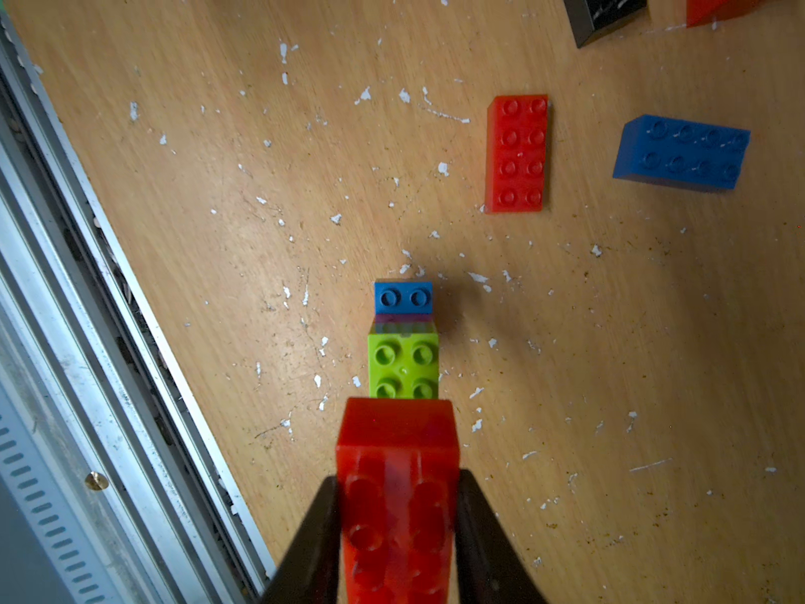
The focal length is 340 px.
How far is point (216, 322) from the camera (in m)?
0.252
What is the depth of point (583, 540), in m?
0.267
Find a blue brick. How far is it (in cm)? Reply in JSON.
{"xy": [680, 154], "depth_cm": 19.9}
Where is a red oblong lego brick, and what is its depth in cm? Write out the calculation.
Location: (516, 114)
Endpoints: (487, 153), (545, 155)
Size in pixels = √((545 - 487)² + (155 - 153)²) = 58 px
True size ≈ 3.4 cm
Depth = focal length × true size / size in pixels = 340 × 3.4 / 58 = 19.9 cm
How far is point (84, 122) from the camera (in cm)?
23.2
